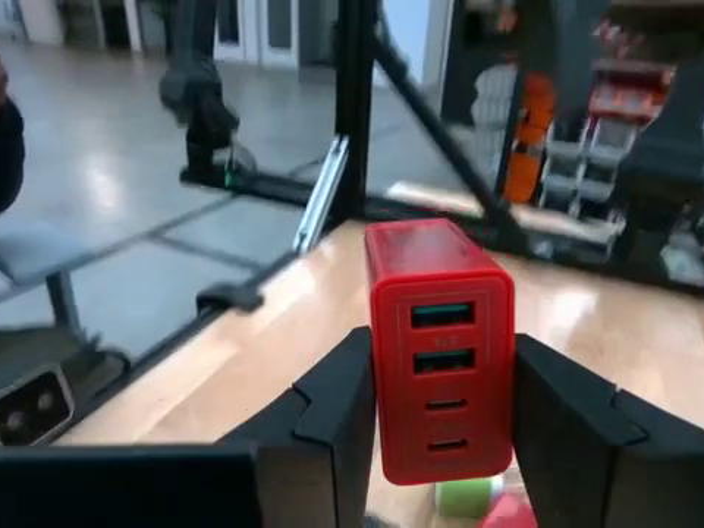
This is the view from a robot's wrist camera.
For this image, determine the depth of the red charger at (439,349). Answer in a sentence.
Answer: The distance from the camera to the red charger at (439,349) comes out to 87 mm.
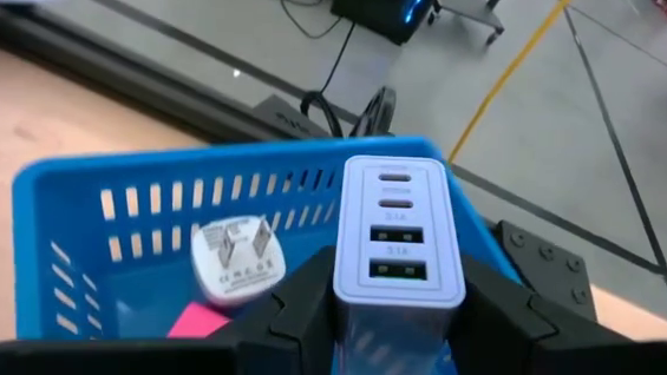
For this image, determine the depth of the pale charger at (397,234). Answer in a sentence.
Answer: The distance from the camera to the pale charger at (397,234) comes out to 92 mm.
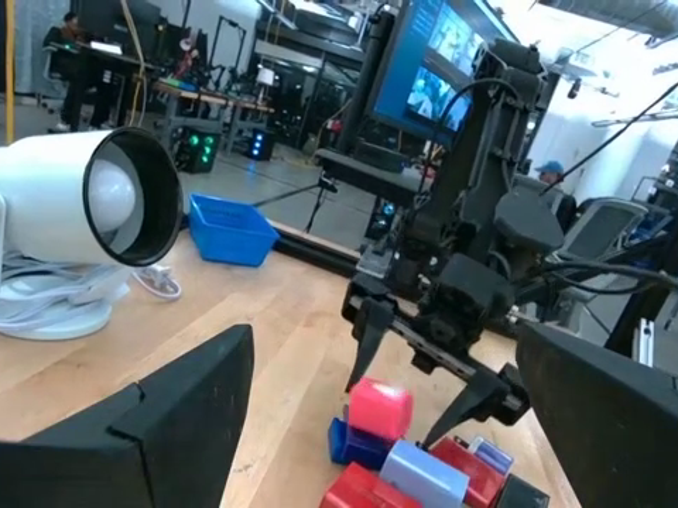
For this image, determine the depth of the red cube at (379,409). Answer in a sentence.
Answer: The distance from the camera to the red cube at (379,409) comes out to 328 mm.
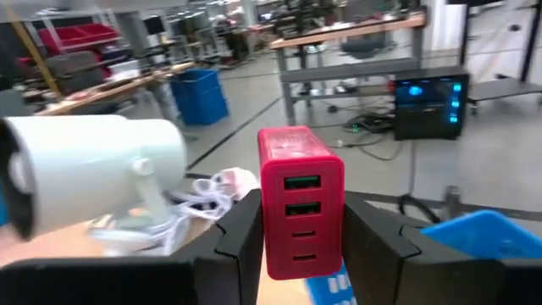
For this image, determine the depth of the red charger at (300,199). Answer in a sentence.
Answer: The distance from the camera to the red charger at (300,199) comes out to 88 mm.
